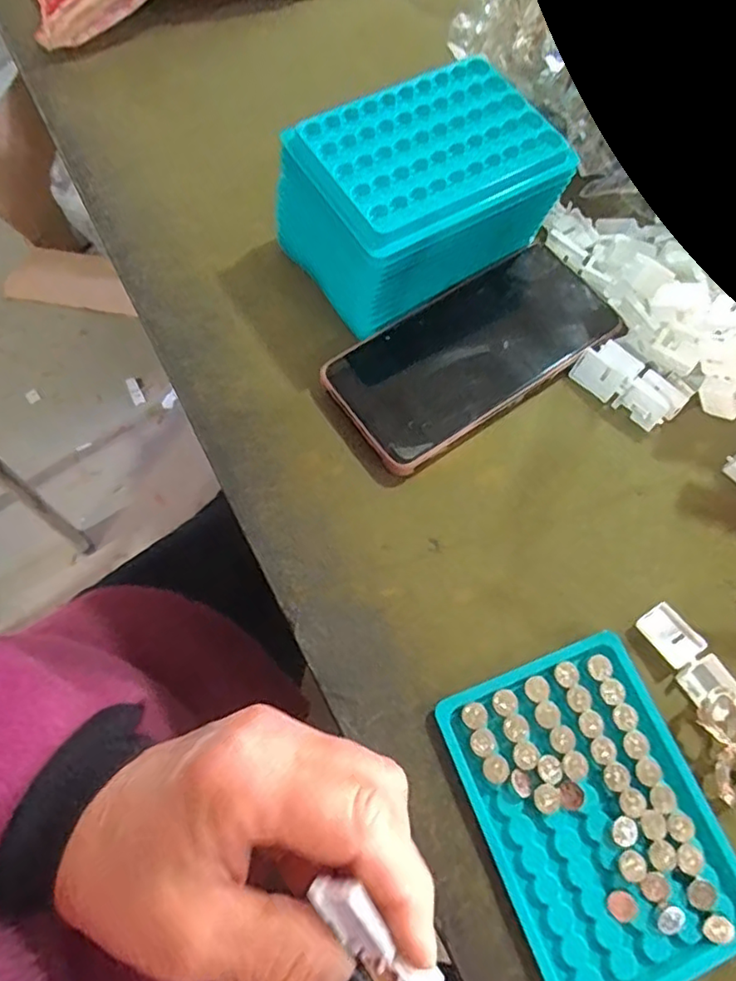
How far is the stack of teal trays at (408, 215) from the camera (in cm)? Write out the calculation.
Edge pixels: (286, 255), (537, 110)
True size: about 16.2 cm
Size in pixels = sqrt((537 - 286)^2 + (255 - 110)^2) = 290 px
Focal length: about 610 px
Distance from the camera = focal length * true size / size in pixels = 610 * 16.2 / 290 = 34.1 cm
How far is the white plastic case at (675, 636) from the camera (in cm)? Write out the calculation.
Edge pixels: (648, 610), (696, 661)
True size: about 3.3 cm
Size in pixels = sqrt((696 - 648)^2 + (661 - 610)^2) = 70 px
Distance from the camera = focal length * true size / size in pixels = 610 * 3.3 / 70 = 28.8 cm
